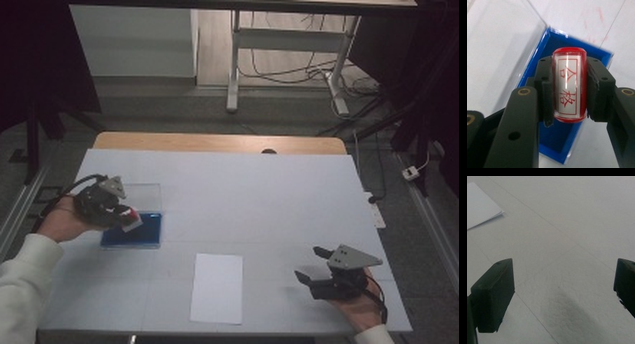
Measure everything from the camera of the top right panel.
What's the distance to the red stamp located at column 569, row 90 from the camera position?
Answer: 9.6 cm
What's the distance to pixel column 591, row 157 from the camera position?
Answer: 17.1 cm
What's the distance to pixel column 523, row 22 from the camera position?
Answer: 20.1 cm
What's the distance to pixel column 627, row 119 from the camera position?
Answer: 6.3 cm
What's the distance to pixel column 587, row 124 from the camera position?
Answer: 17.7 cm
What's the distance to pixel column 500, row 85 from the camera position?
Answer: 19.2 cm
